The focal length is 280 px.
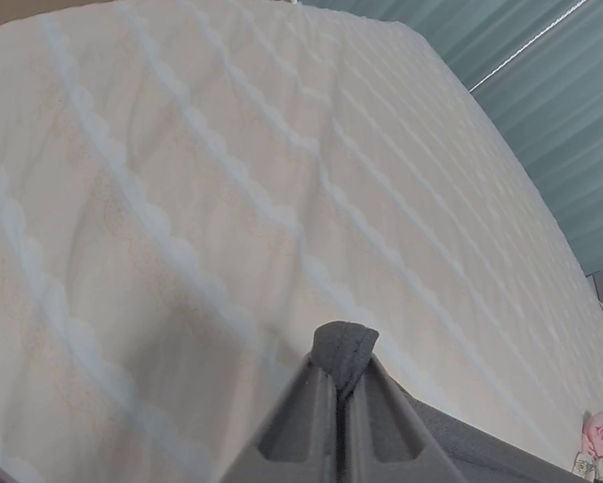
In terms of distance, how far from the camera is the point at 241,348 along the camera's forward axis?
0.173m

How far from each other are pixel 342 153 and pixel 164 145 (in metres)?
0.180

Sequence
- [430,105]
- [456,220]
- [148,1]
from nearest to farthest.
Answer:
[148,1], [456,220], [430,105]

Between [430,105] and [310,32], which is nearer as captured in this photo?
[310,32]

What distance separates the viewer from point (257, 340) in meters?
0.179

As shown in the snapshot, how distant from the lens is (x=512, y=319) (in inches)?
13.94

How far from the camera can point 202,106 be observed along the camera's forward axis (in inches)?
8.91

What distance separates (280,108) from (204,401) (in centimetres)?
26.3

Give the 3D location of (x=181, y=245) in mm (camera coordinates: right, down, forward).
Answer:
(-78, 4, 180)

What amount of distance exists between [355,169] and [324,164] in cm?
4.3

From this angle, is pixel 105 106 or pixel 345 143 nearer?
pixel 105 106

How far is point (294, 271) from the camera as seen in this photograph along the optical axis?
211mm

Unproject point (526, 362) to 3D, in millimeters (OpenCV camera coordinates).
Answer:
(335, 197, 337)

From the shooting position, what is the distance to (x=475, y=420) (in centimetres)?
24.3

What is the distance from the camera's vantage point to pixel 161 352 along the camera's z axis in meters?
0.150

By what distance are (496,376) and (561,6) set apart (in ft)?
4.686

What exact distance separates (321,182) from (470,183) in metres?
0.358

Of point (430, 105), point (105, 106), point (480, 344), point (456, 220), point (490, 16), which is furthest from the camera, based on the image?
point (490, 16)

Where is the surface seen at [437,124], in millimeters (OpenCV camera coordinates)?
(270, -233, 493)

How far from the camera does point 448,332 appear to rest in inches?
10.62

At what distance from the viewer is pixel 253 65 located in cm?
27.9

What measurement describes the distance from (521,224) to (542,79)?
895 millimetres

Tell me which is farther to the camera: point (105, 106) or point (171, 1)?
point (171, 1)
